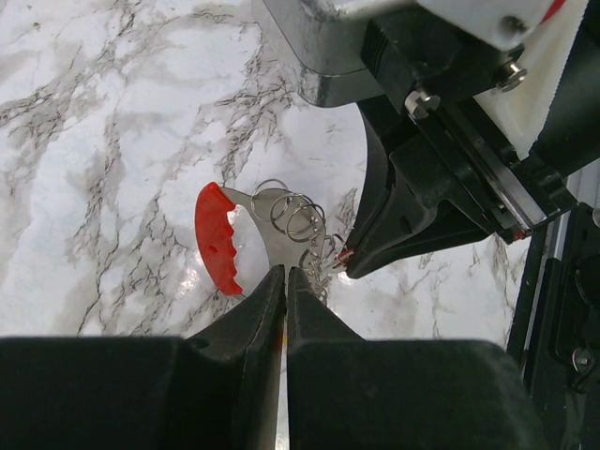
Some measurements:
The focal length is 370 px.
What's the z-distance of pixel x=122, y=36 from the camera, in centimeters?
33.6 cm
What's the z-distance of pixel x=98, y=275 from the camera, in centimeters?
27.3 cm
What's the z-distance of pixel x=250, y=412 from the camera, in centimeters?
6.5 cm
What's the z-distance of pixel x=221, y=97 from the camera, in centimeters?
34.7 cm
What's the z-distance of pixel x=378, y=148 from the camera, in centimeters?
14.1 cm
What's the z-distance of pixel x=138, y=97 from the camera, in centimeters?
32.3 cm
